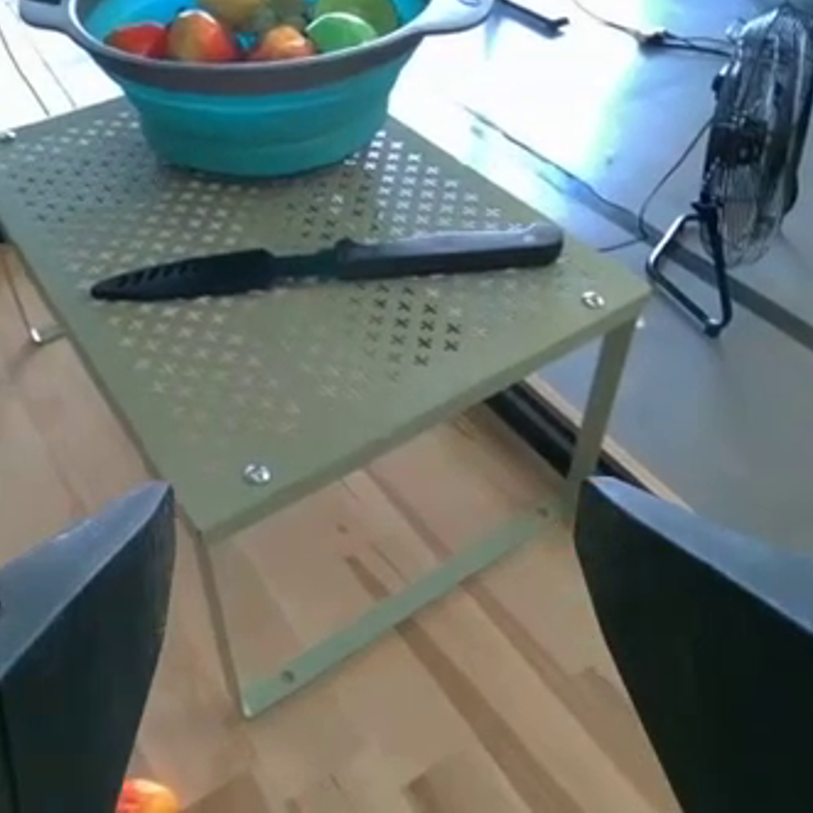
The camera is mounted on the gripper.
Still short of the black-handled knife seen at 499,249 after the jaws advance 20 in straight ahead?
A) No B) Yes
A
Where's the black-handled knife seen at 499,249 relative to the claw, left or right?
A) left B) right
B
